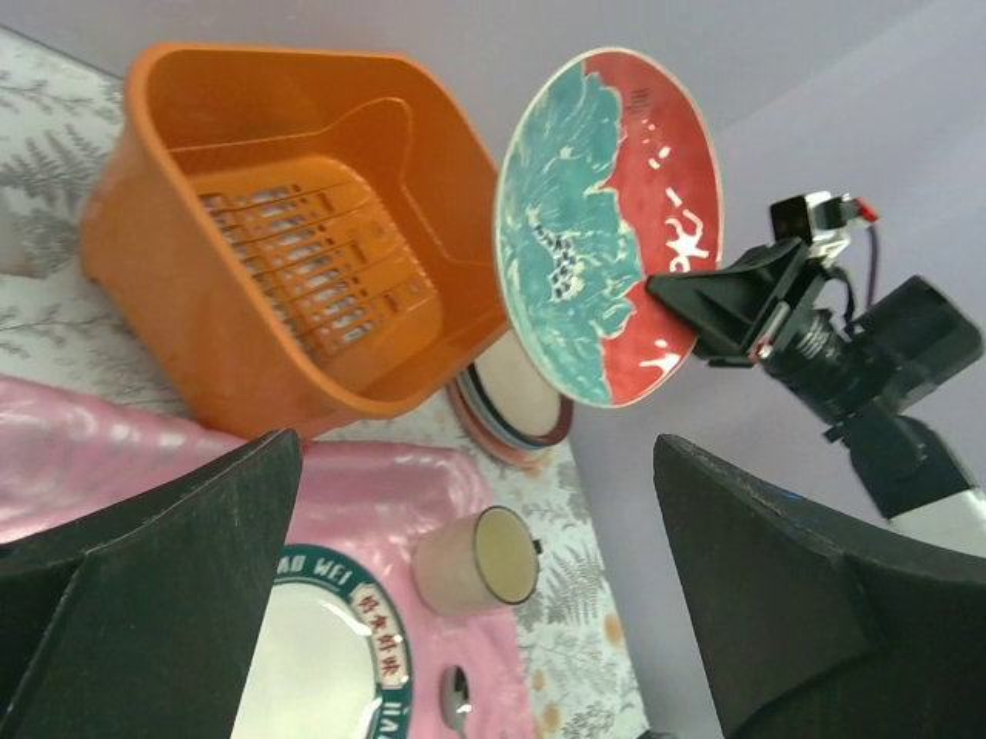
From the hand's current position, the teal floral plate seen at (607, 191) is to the right.
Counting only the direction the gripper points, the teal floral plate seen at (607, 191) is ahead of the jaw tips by 25.9cm.
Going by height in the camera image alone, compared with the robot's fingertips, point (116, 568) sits lower.
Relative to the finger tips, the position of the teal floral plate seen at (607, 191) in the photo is higher.
